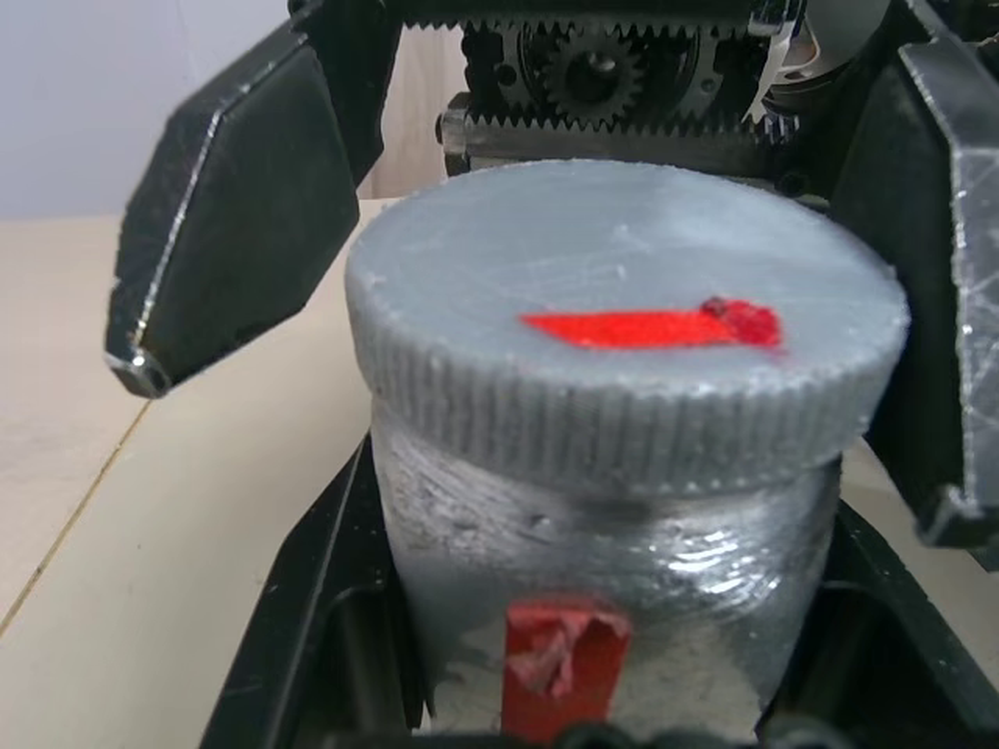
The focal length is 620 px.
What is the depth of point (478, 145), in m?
0.098
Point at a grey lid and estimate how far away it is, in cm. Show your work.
Pixel: (490, 248)
Edges: (350, 318), (904, 336)
Span in the image = √((904 − 350)² + (336 − 318)²) = 554 px
Real span ≈ 4.8 cm
Distance = focal length × real span / span in the image = 620 × 4.8 / 554 = 5.4 cm
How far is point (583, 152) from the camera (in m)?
0.096
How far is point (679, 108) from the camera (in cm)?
9.2
